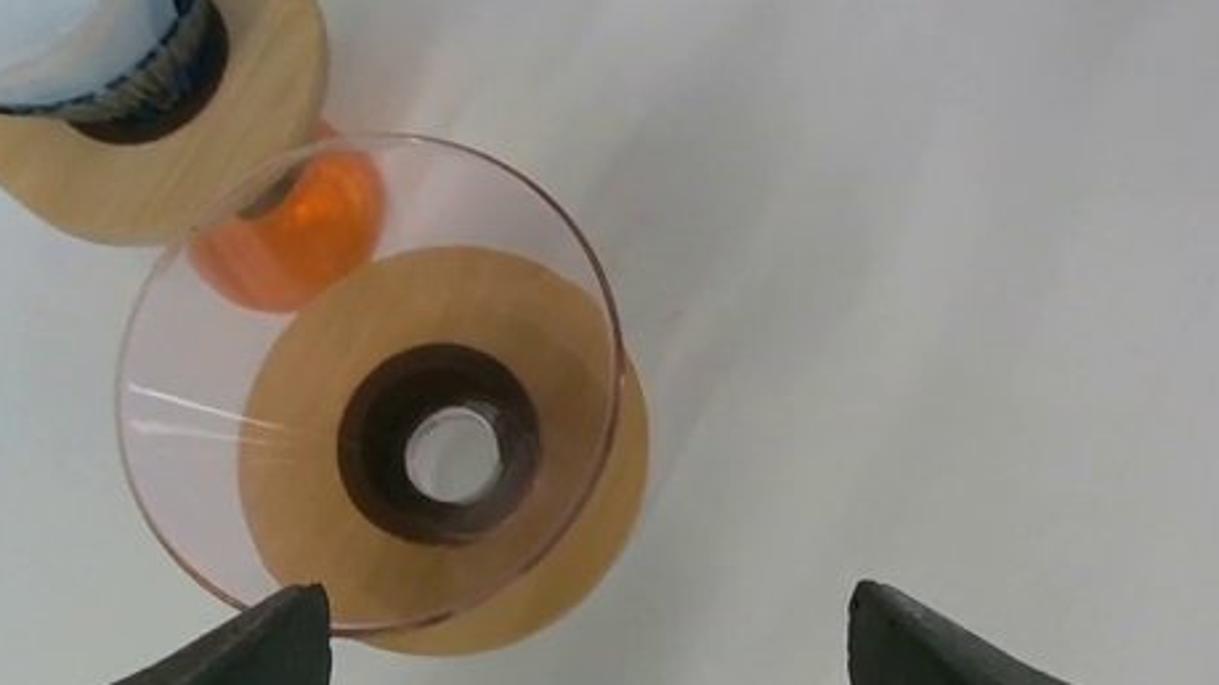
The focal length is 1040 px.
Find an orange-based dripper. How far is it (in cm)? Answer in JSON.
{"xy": [312, 229], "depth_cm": 27.3}
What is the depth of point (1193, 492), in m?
0.421
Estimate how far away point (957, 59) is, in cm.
46.1
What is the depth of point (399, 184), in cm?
26.4
